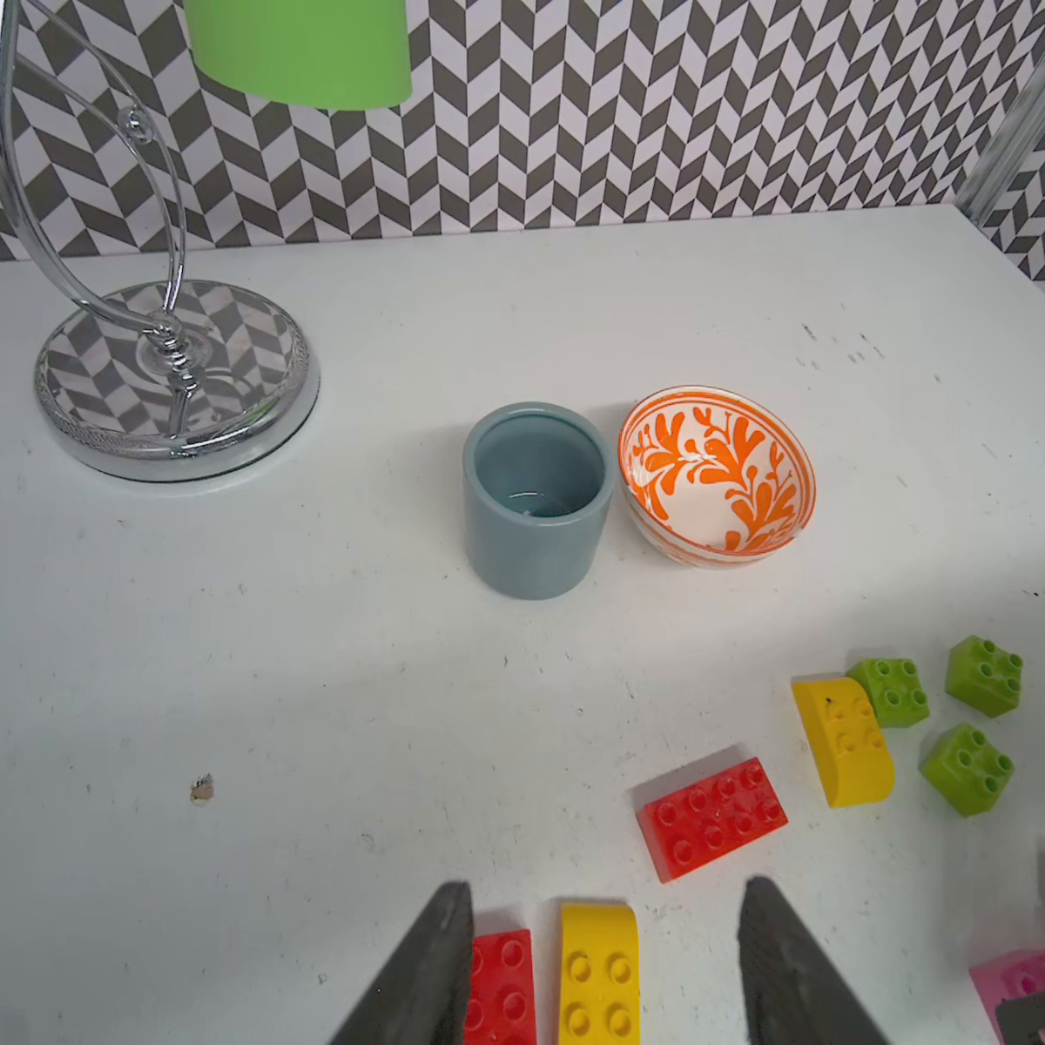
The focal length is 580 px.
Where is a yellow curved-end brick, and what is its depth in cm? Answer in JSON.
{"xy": [598, 978], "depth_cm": 23.4}
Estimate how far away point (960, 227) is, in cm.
66.1
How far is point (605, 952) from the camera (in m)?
0.238
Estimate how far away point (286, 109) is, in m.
0.405
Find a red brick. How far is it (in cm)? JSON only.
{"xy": [499, 985], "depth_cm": 22.8}
